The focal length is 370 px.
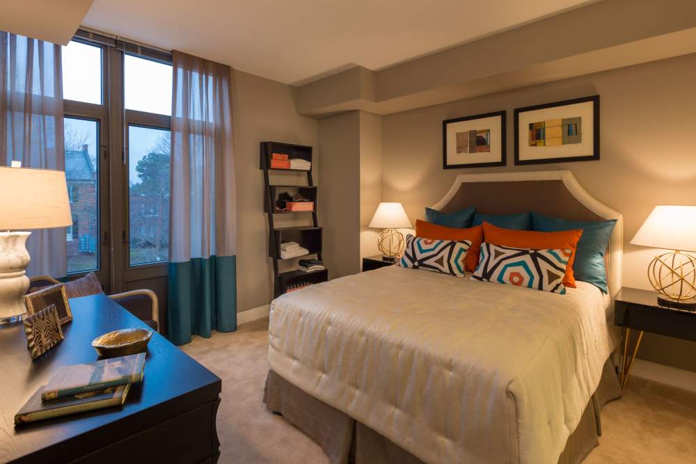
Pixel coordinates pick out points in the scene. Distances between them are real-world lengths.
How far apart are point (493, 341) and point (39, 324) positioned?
5.51ft

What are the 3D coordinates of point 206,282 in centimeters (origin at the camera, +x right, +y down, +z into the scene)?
(-134, 48, 348)

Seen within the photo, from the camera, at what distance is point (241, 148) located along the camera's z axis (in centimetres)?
381

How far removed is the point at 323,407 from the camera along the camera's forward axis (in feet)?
6.40

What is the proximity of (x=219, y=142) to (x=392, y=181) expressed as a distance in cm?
191

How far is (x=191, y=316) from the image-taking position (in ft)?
11.3

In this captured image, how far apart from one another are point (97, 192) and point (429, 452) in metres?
3.05

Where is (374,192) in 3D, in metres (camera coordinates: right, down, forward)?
(0.31, -0.46, 4.25)

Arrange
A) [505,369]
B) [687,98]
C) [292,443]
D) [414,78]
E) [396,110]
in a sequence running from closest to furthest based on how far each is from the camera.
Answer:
1. [505,369]
2. [292,443]
3. [687,98]
4. [414,78]
5. [396,110]

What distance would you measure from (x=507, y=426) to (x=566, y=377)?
52 cm

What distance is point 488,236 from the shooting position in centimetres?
293

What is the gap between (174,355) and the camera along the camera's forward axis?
121 cm

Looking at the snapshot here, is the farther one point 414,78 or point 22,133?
point 414,78

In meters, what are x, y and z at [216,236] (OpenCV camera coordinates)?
(-1.29, 0.04, 3.60)

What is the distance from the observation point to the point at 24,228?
1.42 meters

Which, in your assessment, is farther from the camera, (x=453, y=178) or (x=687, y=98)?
(x=453, y=178)

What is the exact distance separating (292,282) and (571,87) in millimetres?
3143

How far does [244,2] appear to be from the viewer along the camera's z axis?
2.48 m

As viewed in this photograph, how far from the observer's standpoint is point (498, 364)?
1.39 meters

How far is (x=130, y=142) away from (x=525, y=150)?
3.42 meters

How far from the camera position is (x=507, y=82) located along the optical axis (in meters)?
3.09

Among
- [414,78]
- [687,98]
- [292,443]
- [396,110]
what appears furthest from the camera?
[396,110]

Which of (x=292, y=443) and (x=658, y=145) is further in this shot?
(x=658, y=145)
